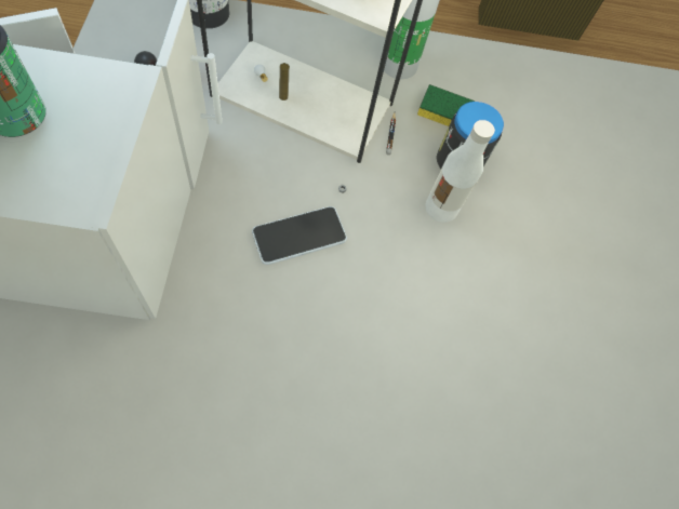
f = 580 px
The phone located at (298, 235) lies at a distance from the bottle located at (458, 174) of about 0.280 metres.
The camera depth at the bottle located at (458, 174) is 0.895 metres.
Looking through the camera, the phone located at (298, 235) is about 0.975 metres away.
The point at (567, 465) is at a depth of 0.872 metres.
The distance from the camera to the sponge located at (441, 105) is 1.101 metres.
Comparing how far the point at (137, 69) and the point at (212, 107) are from the camera, the farther is the point at (212, 107).
